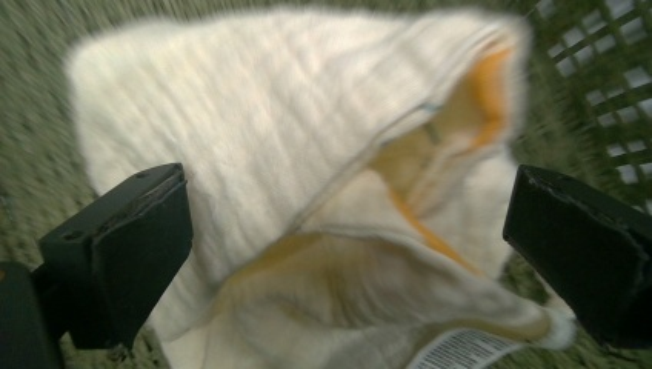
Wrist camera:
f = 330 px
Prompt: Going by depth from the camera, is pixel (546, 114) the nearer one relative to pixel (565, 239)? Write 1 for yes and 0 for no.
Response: 0

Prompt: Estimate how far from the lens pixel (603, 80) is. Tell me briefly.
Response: Roughly 13.2 centimetres.

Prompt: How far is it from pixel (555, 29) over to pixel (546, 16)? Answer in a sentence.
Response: I get 0.7 centimetres.

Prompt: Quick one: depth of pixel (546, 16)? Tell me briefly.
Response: Looks like 14.1 centimetres.

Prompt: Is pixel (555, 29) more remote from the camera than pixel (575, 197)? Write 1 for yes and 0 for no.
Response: 1

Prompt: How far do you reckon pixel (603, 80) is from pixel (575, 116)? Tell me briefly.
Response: Best guess: 1.9 centimetres.

